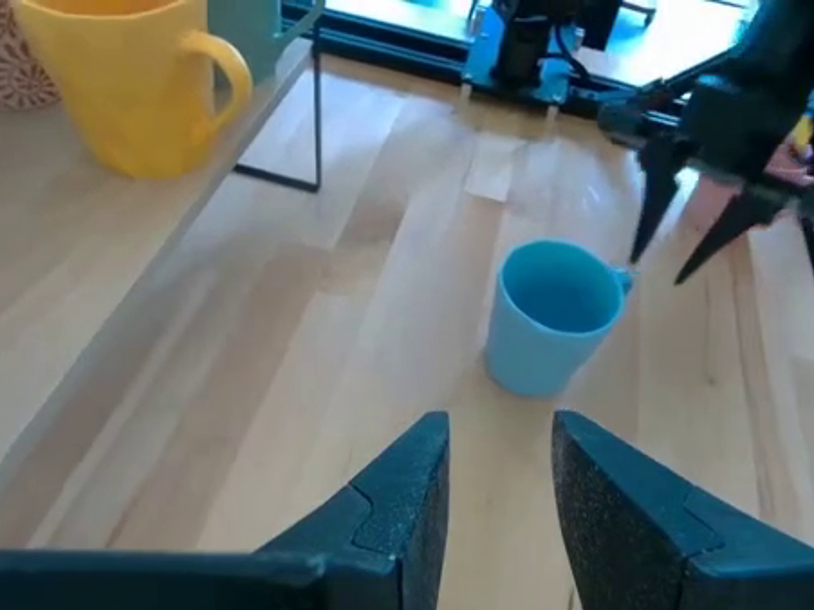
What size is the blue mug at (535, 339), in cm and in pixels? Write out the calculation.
Physical size ≈ 12.3 cm
Edges: (510, 391), (582, 247)
Size in the image = sqrt((582 - 510)^2 + (391 - 247)^2) = 161 px
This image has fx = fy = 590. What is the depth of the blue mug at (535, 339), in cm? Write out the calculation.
Distance from the camera = focal length * physical size / size in the image = 590 * 12.3 / 161 = 45.1 cm
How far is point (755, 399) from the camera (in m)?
0.499
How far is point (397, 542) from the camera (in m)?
0.061
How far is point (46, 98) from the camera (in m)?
0.358
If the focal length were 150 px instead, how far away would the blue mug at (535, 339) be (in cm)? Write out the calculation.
Distance from the camera = focal length * physical size / size in the image = 150 * 12.3 / 161 = 11.5 cm
